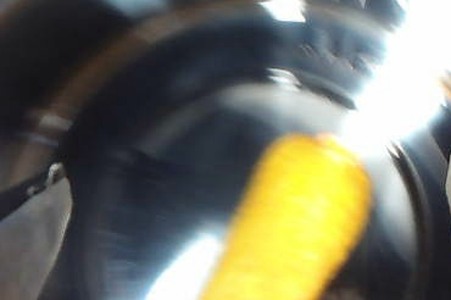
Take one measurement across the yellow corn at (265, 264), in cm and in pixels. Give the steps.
Real span ≈ 3.5 cm
Edges: (224, 244), (323, 292)
Span in pixels = √((323 − 224)² + (292 − 244)²) = 110 px
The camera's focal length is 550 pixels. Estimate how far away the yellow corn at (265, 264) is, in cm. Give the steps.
Depth = focal length × real span / span in pixels = 550 × 3.5 / 110 = 17.5 cm
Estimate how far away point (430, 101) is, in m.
0.212
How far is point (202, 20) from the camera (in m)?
0.221
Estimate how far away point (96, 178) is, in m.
0.225
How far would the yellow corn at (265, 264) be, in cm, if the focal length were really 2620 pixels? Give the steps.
Depth = focal length × real span / span in pixels = 2620 × 3.5 / 110 = 83.4 cm
